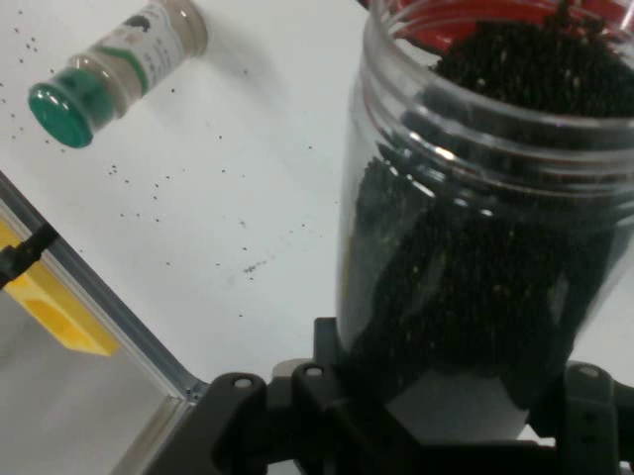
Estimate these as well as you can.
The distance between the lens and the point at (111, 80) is 12.1 in.
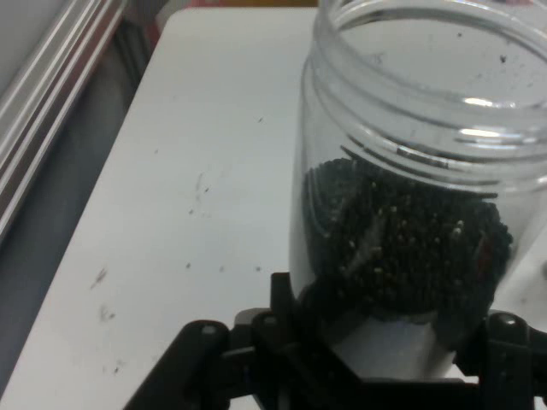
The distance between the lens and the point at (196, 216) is 18.7 in.
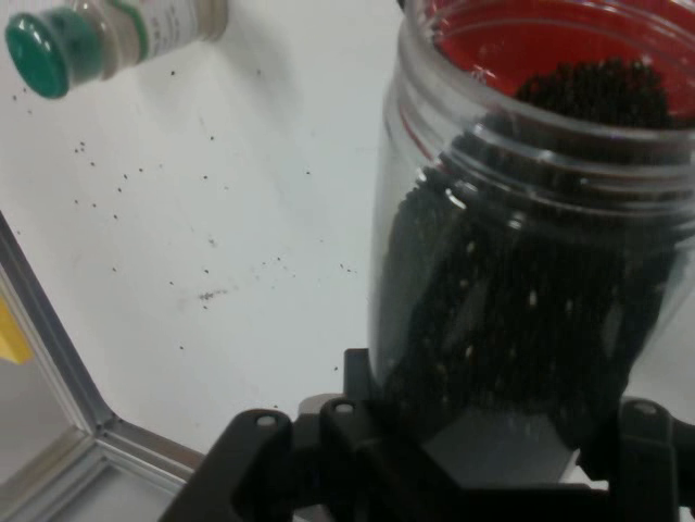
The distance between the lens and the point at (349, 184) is 14.1 in.
